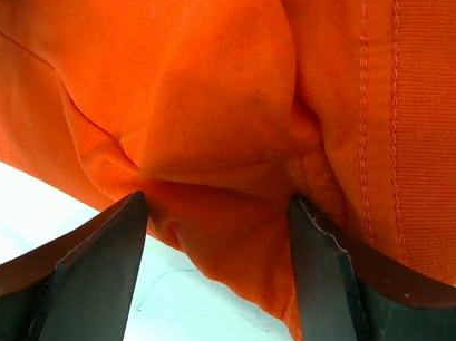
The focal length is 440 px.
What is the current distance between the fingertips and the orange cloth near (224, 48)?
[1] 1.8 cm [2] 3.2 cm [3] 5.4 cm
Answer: [3]
